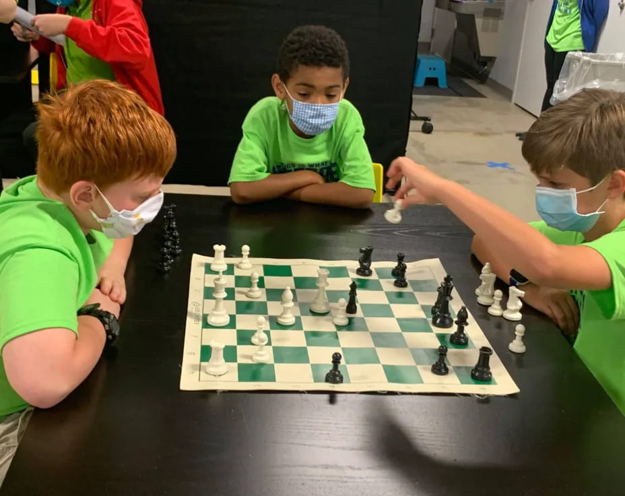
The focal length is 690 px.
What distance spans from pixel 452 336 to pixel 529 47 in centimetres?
581

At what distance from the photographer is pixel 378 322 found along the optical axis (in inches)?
54.7

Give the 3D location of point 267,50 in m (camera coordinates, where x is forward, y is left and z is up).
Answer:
(3.65, 0.24, 1.04)

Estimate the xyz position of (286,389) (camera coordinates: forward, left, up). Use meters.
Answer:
(1.13, 0.04, -0.23)

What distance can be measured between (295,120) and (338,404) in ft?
4.08

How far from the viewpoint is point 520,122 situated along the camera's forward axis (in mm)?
6074

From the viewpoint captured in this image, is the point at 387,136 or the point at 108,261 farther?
the point at 387,136

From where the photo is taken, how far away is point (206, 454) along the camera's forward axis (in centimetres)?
97

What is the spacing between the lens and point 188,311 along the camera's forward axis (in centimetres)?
137

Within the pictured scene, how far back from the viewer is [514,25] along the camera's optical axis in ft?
22.7

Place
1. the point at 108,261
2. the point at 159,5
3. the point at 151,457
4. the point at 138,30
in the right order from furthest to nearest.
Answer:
the point at 159,5 > the point at 138,30 > the point at 108,261 > the point at 151,457

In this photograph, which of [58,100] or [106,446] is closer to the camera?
[106,446]

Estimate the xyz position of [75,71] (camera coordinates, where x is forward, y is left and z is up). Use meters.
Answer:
(2.84, 0.98, 0.73)

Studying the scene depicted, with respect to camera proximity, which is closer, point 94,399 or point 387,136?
point 94,399

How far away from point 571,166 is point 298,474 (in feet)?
2.79

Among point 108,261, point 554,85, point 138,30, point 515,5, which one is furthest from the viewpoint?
point 515,5

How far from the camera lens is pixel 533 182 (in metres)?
4.50

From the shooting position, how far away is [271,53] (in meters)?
3.66

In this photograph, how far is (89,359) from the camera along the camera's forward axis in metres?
1.11

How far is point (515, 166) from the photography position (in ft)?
16.0

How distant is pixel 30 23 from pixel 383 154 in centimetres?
199

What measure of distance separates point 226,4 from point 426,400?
2.89 meters

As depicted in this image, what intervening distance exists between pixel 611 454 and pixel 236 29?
3067mm
